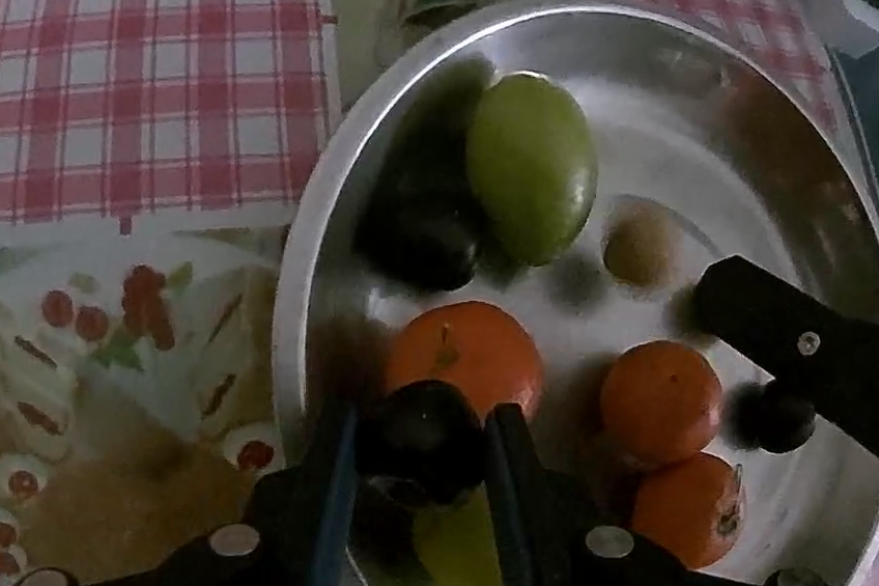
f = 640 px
Query: Which is smaller in the real world: the dark round fruit at (422, 437) or the green fruit at (532, 161)?
A: the green fruit
B: the dark round fruit
Result: B
Query: Horizontally in the photo, is the path from the steel bowl at (692, 133) to the dark round fruit at (422, 437) to the right or to the left?
A: right
B: left
Result: B
Query: Would a person carrying the green fruit at (532, 161) over to the steel bowl at (692, 133) have to move it toward the right or the left side of the photo?
A: left
B: right
Result: B
Query: Okay, so there's the dark round fruit at (422, 437). Is the steel bowl at (692, 133) farther from the camera than that, or closer?
A: farther
B: closer
Result: A
